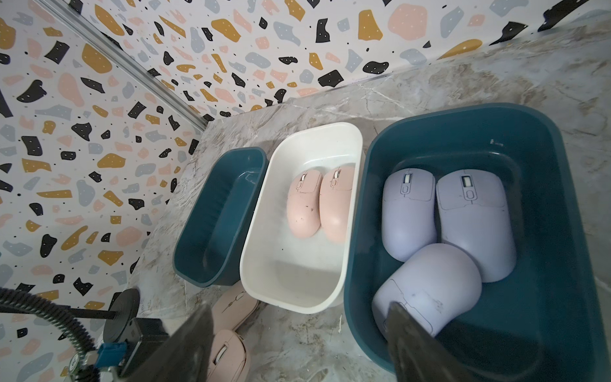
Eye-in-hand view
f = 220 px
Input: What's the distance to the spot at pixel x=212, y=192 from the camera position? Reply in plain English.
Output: The spot at pixel x=212, y=192 sits 0.466 meters from the camera.
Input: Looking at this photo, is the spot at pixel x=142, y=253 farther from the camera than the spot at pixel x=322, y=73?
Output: yep
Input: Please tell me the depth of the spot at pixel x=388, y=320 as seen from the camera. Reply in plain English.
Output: Relative to the camera, the spot at pixel x=388, y=320 sits at a depth of 0.096 meters.
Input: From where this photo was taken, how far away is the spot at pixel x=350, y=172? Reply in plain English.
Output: The spot at pixel x=350, y=172 lies at roughly 0.325 meters from the camera.
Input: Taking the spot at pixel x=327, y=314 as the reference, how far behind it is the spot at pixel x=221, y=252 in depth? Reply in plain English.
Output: From the camera, the spot at pixel x=221, y=252 is more distant than the spot at pixel x=327, y=314 by 0.154 meters.
